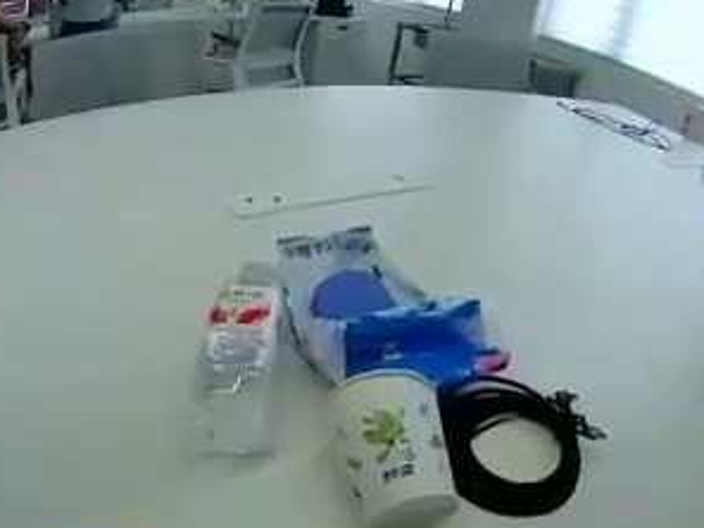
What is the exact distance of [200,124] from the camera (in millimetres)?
868

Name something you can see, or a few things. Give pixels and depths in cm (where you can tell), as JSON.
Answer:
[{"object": "blue-and-clear package", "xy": [365, 303]}, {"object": "paper cup", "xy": [393, 450], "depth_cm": 25.2}, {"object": "coiled black cable", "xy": [512, 445]}, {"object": "clear water bottle", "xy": [239, 362]}, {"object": "white round table", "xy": [44, 279], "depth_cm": 44.0}, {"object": "thin white strip", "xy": [336, 196], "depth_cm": 65.0}]

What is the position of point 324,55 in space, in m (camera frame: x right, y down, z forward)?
(-0.237, -1.484, 3.374)

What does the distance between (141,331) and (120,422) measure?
98 millimetres

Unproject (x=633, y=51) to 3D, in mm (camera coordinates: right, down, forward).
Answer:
(1461, -1216, 2243)

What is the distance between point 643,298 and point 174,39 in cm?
115.0

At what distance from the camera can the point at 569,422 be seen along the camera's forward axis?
0.330 meters

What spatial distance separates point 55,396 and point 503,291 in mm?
426

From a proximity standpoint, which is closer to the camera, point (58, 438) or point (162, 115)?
point (58, 438)

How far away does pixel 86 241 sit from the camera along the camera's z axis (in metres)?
0.504

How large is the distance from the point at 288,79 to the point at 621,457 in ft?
8.964

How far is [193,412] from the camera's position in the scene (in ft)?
1.068

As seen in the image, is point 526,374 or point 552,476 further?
point 526,374

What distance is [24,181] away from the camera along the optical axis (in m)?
0.630

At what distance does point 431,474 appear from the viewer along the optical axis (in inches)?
9.59

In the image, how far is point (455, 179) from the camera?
755 millimetres

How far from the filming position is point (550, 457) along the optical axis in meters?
0.318

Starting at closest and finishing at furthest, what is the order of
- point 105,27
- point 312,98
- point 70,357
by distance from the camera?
point 70,357
point 312,98
point 105,27
